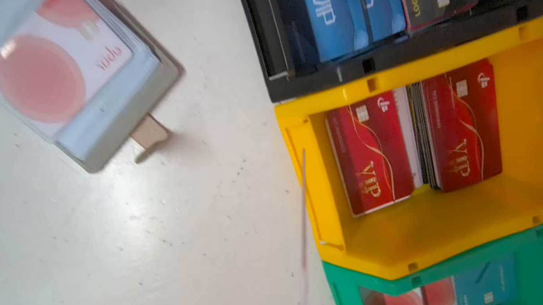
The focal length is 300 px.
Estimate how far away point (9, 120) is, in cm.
22.0
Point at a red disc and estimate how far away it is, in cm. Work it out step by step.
Location: (42, 68)
Endpoints: (15, 108), (67, 53)
Size in the image = √((67 - 15)² + (108 - 53)²) = 76 px
Physical size ≈ 5.2 cm
Depth = focal length · physical size / size in the image = 300 · 5.2 / 76 = 20.5 cm
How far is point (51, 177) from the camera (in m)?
0.233
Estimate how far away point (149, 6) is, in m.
0.211
